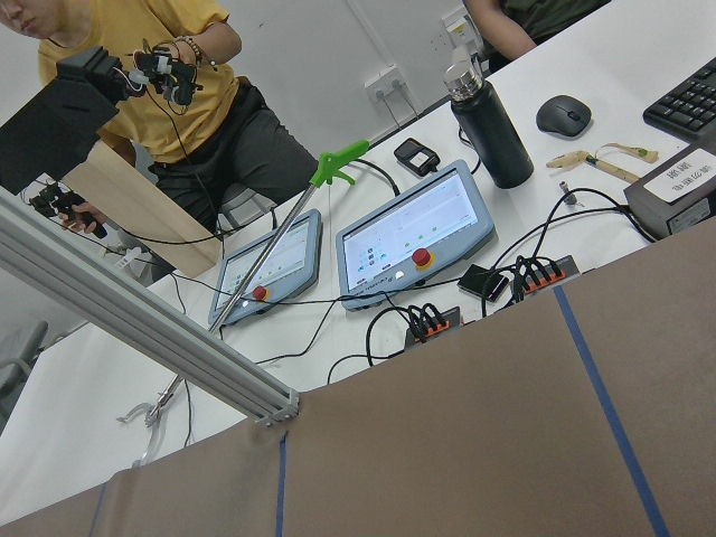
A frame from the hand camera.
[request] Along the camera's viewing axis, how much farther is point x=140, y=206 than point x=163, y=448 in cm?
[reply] About 21.0 cm
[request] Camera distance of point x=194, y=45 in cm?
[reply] About 138.0 cm
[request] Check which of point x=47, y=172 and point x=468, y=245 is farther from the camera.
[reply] Point x=47, y=172
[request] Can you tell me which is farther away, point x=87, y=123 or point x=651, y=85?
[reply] Point x=87, y=123
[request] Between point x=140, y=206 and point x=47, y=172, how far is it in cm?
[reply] About 20.2 cm
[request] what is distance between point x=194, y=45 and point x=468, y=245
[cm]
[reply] About 100.0 cm
